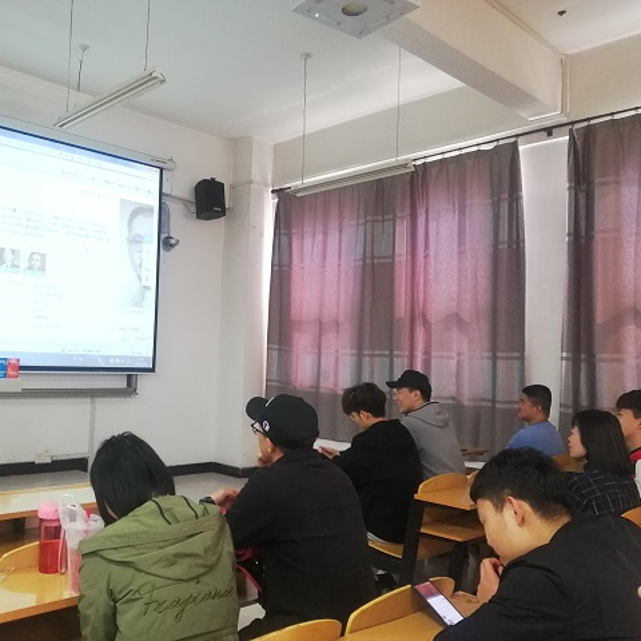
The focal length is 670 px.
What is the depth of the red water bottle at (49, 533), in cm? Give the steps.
Edges: (49, 501), (50, 574)
Real size ≈ 19.5 cm
Size in the image = sqrt((50 - 49)^2 + (574 - 501)^2) = 73 px
Depth = focal length * real size / size in the image = 670 * 19.5 / 73 = 179.0 cm
